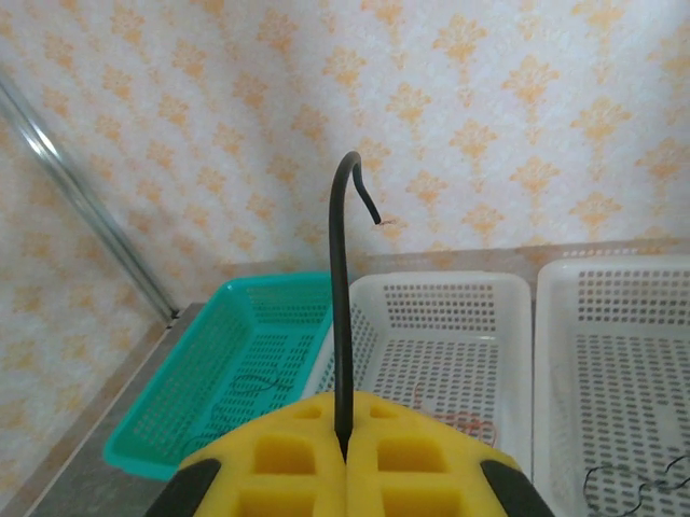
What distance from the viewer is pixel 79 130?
0.721 m

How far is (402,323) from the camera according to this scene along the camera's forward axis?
679mm

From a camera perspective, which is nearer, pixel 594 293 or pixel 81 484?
pixel 594 293

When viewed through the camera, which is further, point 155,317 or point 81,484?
point 155,317

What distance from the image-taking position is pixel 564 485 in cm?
41.4

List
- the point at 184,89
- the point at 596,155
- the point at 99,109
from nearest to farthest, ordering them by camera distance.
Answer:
1. the point at 596,155
2. the point at 184,89
3. the point at 99,109

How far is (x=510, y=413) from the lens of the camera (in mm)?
493

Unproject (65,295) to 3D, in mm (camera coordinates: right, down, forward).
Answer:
(-528, 76, 776)

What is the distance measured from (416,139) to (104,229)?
643mm

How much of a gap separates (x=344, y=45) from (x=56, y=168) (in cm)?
58.5

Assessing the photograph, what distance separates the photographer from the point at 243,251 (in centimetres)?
79.9

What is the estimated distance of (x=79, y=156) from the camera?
762 millimetres

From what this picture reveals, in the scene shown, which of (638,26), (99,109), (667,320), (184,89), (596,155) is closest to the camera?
(638,26)

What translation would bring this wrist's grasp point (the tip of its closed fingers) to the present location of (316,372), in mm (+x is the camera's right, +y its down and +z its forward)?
(-43, 117, 454)

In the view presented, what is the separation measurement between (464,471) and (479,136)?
53.2 centimetres

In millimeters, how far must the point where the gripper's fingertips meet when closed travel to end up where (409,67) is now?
497

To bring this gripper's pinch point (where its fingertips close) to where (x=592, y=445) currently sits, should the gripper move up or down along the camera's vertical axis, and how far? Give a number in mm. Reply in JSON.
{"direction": "down", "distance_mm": 181}

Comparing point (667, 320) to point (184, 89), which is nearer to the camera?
point (667, 320)

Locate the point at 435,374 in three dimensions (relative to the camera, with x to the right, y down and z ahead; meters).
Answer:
(0.124, 0.173, 0.609)

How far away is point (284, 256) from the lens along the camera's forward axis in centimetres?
77.6

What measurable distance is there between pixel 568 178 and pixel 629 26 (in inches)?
6.93

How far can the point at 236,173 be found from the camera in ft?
2.249

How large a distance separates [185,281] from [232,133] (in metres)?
0.407

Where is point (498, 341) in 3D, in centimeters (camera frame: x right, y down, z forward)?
(21.9, 12.8, 61.7)

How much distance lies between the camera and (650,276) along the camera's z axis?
0.533 meters

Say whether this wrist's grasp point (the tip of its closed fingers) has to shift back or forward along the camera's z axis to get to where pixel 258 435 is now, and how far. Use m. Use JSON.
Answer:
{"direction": "back", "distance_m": 0.023}

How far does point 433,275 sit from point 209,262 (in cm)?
46.4
